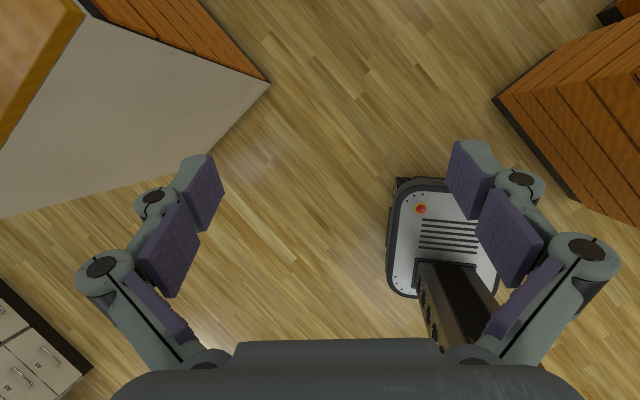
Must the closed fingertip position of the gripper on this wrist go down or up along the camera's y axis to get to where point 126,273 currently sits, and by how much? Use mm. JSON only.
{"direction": "down", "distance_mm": 36}

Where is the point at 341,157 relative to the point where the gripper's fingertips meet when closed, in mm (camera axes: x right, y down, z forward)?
(91, -175, 1194)

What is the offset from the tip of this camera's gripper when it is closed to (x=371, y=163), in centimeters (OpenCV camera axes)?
(22.3, -14.6, 118.0)

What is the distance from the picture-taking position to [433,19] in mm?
1143

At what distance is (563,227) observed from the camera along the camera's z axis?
1261mm

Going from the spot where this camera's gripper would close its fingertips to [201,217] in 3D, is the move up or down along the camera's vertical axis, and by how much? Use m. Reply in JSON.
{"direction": "down", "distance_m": 0.022}

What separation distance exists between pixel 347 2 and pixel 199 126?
0.75 meters

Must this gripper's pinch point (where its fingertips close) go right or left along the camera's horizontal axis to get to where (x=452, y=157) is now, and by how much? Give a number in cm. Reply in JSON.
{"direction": "right", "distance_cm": 5.3}

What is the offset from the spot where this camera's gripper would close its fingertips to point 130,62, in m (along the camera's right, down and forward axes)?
(-0.383, -0.259, 0.455)

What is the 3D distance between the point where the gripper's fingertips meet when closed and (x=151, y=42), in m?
0.64

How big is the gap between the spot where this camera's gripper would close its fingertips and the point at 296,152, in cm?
124.2

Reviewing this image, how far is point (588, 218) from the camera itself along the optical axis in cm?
123.6

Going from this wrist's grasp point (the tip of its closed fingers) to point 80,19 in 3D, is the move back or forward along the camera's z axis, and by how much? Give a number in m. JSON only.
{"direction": "forward", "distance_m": 0.310}

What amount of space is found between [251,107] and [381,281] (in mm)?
1023

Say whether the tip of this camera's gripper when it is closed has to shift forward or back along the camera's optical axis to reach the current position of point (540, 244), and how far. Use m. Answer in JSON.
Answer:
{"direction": "back", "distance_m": 0.056}

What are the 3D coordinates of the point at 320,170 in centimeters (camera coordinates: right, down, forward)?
(0.2, -13.5, 136.3)

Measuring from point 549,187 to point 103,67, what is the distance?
1522mm

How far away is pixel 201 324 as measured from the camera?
1.70m

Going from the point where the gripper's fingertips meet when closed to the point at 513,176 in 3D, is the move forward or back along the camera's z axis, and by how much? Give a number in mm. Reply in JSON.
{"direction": "back", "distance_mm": 35}

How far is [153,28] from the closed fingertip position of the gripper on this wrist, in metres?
0.66
